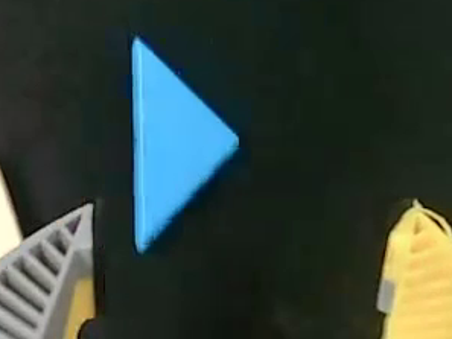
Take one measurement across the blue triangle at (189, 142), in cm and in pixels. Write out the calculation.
Actual span: about 2.5 cm
Opposite edges: (132, 144), (237, 142)
Span in pixels = sqrt((237 - 132)^2 + (144 - 142)^2) = 105 px
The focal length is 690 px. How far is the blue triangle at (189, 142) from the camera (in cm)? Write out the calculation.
Depth = focal length * actual span / span in pixels = 690 * 2.5 / 105 = 16.4 cm
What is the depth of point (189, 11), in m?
0.16
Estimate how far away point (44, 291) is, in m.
0.11
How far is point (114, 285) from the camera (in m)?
0.16
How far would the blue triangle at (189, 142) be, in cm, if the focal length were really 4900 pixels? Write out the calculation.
Depth = focal length * actual span / span in pixels = 4900 * 2.5 / 105 = 116.7 cm
